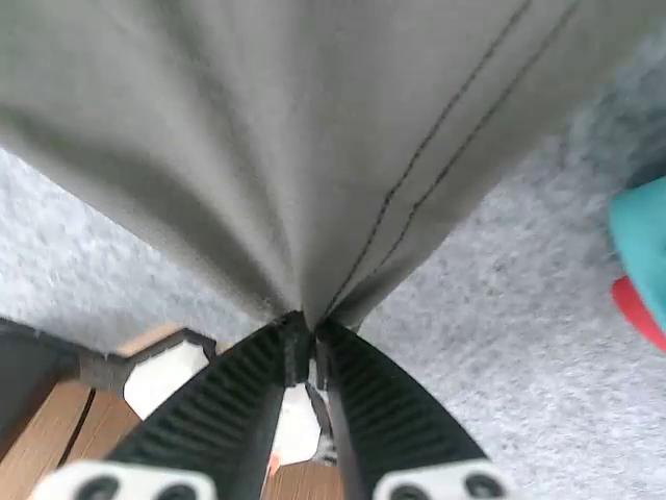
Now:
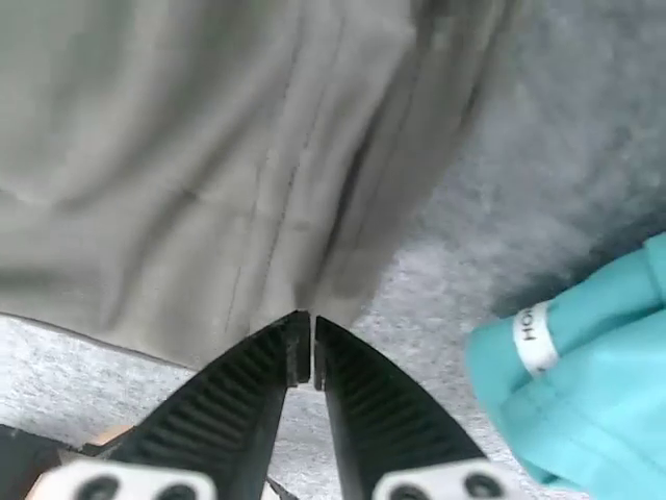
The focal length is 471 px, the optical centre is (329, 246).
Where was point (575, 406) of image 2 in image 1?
out of view
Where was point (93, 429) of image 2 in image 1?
[128, 331]
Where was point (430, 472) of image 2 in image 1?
on the gripper
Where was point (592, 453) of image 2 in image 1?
out of view
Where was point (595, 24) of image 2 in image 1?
out of view
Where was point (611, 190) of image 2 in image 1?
out of view
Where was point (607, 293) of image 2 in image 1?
out of view
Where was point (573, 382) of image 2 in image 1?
out of view
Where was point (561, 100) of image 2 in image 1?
out of view
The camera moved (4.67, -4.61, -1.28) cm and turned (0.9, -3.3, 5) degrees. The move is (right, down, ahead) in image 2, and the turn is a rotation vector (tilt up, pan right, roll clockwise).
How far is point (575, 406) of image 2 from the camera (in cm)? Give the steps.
In image 1: out of view, so can't triangulate
Estimated depth ≈ 12.0 cm
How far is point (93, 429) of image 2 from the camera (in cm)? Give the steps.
In image 1: (128, 331)
Lens distortion: small
Corrected for the turn = (128, 331) rotated by (-0.9, 3.3, -5) degrees = (167, 352)
Shift in y = 352 − 429 = -77 px
Pixels from centre = 352 − 246 = 106 px
Depth = (focal length × move down − pixels from centre × move ahead) / shift = (471 × (-4.61) − 106 × (-1.28)) / (-77) = (-2171.31 − (-135.68)) / (-77) = -2035.63 / (-77) = 26.4 cm
